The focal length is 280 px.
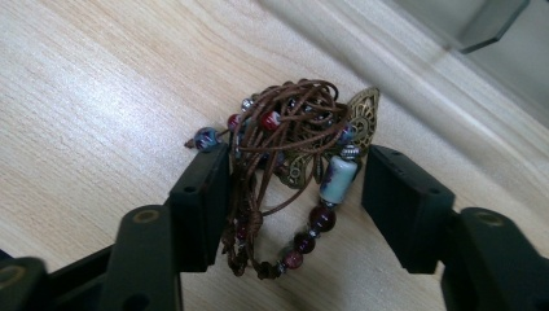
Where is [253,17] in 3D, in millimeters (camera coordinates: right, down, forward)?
(-8, -50, 102)

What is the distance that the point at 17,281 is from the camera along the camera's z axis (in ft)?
0.164

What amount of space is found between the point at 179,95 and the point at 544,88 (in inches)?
5.29

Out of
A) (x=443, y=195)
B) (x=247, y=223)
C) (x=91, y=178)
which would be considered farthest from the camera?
(x=91, y=178)

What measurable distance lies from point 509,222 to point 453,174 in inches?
1.81

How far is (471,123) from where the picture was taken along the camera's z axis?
10.4cm

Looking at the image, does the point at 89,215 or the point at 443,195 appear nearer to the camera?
the point at 443,195

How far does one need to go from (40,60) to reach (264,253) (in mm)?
113

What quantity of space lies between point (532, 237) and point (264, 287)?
0.106m

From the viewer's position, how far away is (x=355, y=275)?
111 millimetres

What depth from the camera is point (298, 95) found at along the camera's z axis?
0.262 feet

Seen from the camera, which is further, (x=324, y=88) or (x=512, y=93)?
(x=512, y=93)

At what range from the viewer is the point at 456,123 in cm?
10.5

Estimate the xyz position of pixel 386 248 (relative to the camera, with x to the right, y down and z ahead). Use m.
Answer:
(0.044, 0.036, 0.110)

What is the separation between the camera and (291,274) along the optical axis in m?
0.112

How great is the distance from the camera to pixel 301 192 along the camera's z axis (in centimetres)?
10.7

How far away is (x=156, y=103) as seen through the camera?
106mm

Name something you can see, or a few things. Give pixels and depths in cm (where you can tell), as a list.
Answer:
- beaded cord bracelet [291, 169]
- wooden table [84, 90]: 10.6 cm
